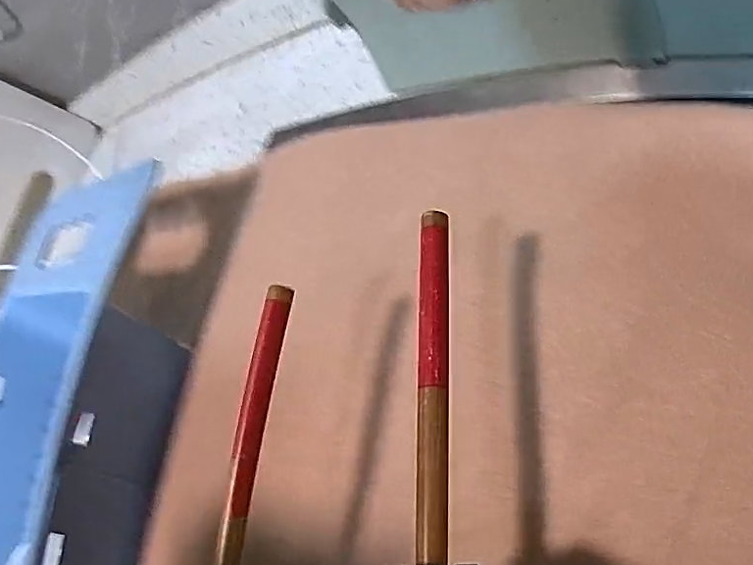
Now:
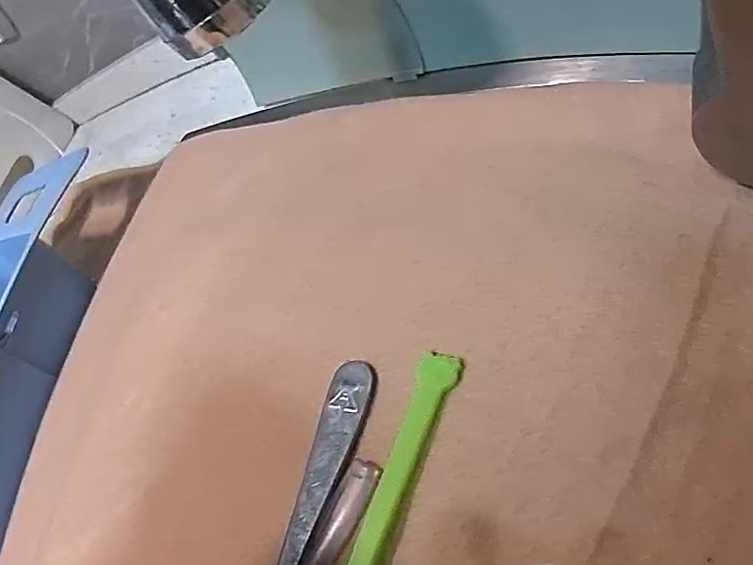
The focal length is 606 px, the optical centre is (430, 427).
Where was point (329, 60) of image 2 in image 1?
[519, 29]
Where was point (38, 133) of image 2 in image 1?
[57, 143]
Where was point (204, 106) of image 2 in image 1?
[289, 94]
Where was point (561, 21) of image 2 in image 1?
out of view
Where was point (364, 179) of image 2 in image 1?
[700, 231]
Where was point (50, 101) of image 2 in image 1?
[64, 103]
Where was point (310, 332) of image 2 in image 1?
[687, 494]
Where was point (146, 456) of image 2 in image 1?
out of view
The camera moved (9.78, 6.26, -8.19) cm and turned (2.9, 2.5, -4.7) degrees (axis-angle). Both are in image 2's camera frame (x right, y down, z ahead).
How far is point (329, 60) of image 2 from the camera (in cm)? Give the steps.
In image 1: (519, 29)
Lens distortion: too large to triangulate
Depth ≈ 30.4 cm
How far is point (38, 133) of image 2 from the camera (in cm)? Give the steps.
In image 1: (57, 143)
Lens distortion: too large to triangulate
Depth ≈ 55.5 cm
